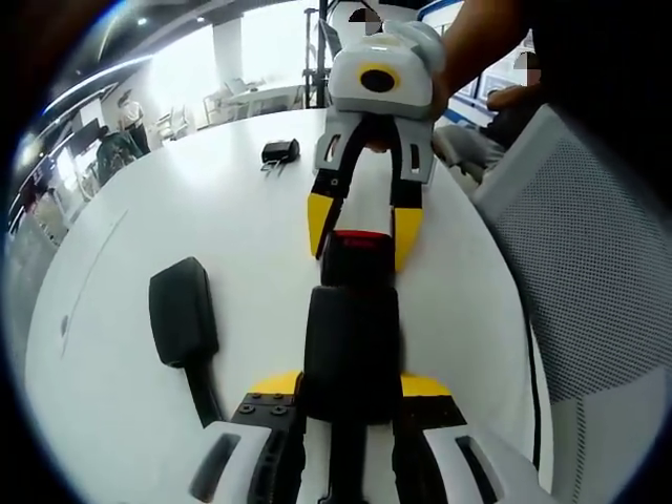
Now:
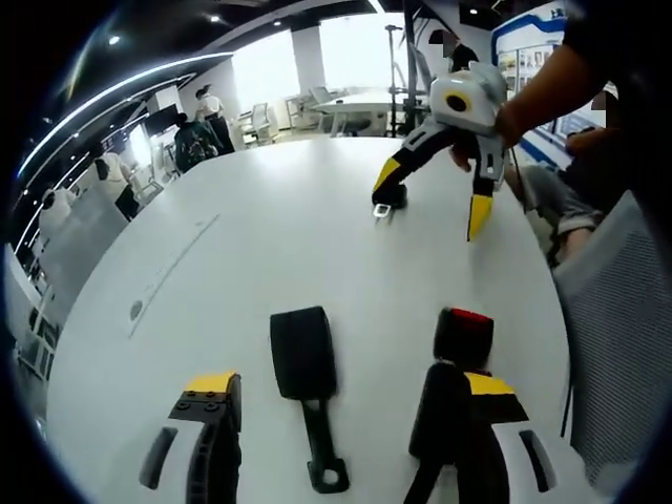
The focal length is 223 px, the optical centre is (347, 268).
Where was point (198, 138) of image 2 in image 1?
[119, 149]
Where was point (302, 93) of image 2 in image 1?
[220, 89]
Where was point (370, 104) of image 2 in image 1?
[283, 88]
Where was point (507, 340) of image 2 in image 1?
[419, 262]
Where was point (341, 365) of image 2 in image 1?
[221, 317]
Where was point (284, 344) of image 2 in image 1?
[157, 300]
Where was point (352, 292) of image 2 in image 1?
[232, 242]
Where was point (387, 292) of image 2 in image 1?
[268, 234]
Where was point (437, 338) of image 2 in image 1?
[320, 266]
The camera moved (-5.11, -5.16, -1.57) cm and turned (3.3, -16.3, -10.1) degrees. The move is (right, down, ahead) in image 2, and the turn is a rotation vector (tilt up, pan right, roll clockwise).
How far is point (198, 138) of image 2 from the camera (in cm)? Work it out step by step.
In image 1: (119, 149)
Lens distortion: too large to triangulate
Depth by eye ≈ 172.0 cm
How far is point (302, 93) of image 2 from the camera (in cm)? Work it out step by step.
In image 1: (220, 89)
Lens distortion: too large to triangulate
Depth by eye ≈ 300.7 cm
